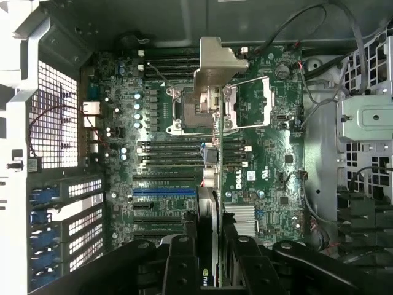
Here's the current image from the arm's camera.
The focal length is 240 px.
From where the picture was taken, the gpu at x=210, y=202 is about 14.4 cm away.
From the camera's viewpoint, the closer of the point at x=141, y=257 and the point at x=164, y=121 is the point at x=141, y=257.
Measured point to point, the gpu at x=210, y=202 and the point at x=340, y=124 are 20.1 cm apart.
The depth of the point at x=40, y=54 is 22.8 cm.
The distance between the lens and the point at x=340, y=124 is 26.3 cm.
